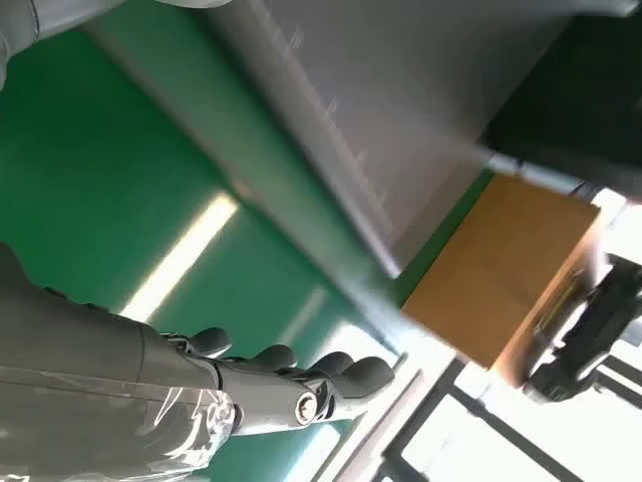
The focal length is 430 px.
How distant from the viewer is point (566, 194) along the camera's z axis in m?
0.50

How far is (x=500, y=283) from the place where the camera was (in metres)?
0.50

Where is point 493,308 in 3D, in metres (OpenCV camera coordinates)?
(0.190, 0.076, 0.499)

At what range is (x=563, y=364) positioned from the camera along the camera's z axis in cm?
49.9

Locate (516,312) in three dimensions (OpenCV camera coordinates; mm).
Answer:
(209, 78, 487)

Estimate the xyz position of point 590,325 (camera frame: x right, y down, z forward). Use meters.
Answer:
(0.296, 0.094, 0.504)

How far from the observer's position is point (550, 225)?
1.622 ft

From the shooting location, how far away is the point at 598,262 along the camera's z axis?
55.2 centimetres

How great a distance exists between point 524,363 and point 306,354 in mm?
266

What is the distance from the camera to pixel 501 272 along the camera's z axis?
1.658 feet

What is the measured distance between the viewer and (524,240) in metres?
0.50

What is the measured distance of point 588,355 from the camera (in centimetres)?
48.8

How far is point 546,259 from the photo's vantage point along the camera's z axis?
487 mm
